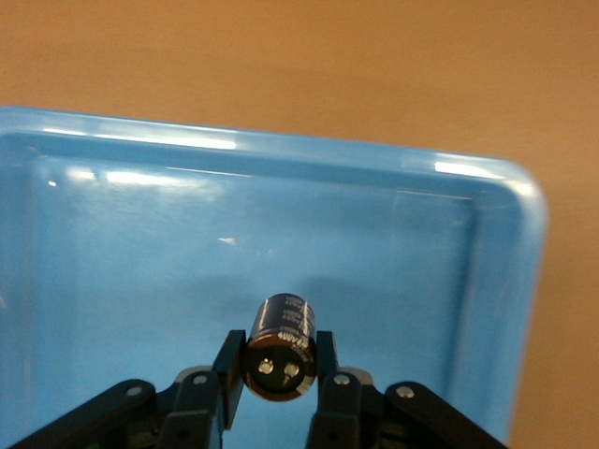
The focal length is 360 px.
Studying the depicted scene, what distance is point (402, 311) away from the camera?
0.243 m

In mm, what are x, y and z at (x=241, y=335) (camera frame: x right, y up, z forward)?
(-26, -46, 155)

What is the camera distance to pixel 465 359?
0.242 meters

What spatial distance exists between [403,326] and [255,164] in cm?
14.5

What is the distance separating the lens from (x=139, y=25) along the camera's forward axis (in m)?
0.213

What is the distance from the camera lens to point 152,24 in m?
0.213

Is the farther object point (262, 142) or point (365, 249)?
point (365, 249)

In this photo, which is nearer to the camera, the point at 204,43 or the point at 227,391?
the point at 227,391

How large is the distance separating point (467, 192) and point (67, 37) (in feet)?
0.842

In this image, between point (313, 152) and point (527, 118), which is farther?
point (527, 118)

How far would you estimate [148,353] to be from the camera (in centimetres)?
23.8

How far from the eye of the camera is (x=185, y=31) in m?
0.215

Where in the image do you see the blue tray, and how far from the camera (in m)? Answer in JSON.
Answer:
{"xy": [495, 281], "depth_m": 0.224}

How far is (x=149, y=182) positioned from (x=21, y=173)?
0.074 m

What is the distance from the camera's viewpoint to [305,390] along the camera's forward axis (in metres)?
0.142

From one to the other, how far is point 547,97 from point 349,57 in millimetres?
130

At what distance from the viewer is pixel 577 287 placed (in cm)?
24.8

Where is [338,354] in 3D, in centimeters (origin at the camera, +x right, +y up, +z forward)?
(2.4, -8.6, 24.5)
